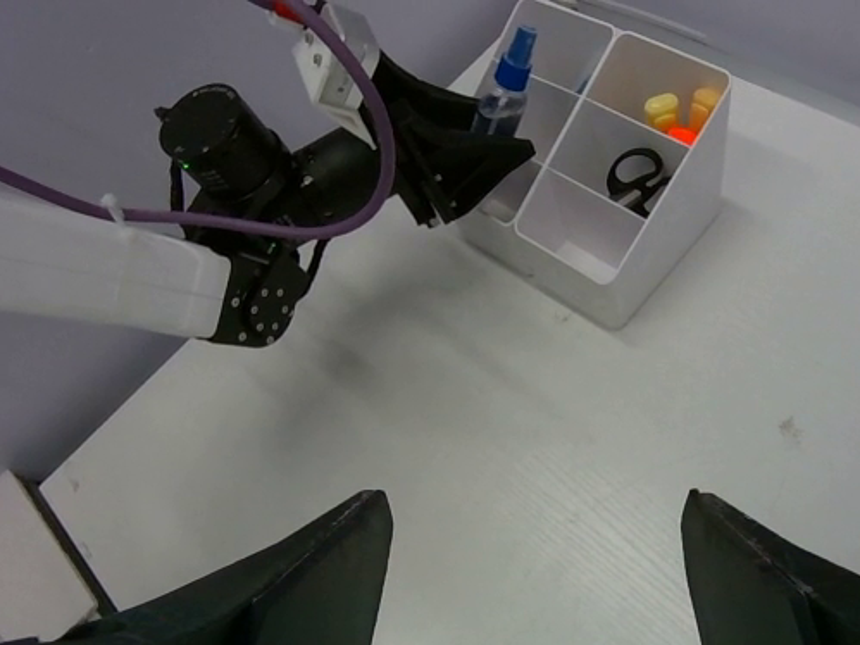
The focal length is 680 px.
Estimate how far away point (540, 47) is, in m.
0.536
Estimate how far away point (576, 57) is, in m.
0.518
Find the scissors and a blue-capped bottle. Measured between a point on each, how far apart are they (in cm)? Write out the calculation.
Scissors: at (638, 190), depth ≈ 50.2 cm
Blue-capped bottle: at (500, 107), depth ≈ 47.4 cm
Offset across the image ≈ 11.2 cm
Depth offset = 50.2 - 47.4 = 2.8 cm
Straight-line distance = √(offset across the image² + depth offset²) = √(11.2² + 2.8²) = 11.5 cm
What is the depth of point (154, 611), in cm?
8.2
